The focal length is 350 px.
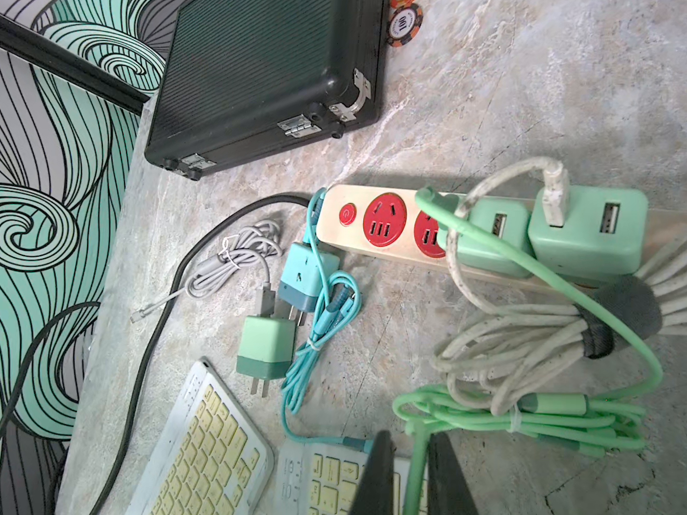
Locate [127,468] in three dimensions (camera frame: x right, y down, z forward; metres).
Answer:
(-0.231, 0.216, 0.437)

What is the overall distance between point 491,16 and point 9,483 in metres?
0.768

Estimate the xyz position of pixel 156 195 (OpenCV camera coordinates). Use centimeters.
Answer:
(-26.2, -8.5, 56.3)

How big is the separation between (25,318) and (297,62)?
552mm

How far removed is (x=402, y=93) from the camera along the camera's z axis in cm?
30.2

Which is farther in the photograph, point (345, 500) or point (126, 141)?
point (126, 141)

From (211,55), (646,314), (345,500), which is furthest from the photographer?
(211,55)

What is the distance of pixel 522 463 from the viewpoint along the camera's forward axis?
0.592 ft

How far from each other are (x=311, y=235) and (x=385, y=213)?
0.229ft

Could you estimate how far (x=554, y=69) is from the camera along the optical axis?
219 millimetres

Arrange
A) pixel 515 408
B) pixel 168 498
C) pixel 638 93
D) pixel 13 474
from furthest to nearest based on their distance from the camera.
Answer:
pixel 13 474
pixel 168 498
pixel 638 93
pixel 515 408

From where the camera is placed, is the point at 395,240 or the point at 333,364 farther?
the point at 333,364

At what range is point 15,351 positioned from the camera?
1.898 feet

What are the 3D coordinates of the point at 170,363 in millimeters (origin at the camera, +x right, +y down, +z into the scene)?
(-186, 110, 432)

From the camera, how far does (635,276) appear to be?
120 millimetres

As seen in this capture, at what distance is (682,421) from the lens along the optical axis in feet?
0.462

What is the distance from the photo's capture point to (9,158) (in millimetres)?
605

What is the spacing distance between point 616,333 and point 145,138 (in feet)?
2.324

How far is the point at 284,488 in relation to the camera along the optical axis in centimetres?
28.1

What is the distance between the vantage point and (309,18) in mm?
302

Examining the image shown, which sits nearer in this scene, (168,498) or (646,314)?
(646,314)

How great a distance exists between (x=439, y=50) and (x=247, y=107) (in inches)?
6.92

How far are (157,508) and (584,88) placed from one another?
498 mm
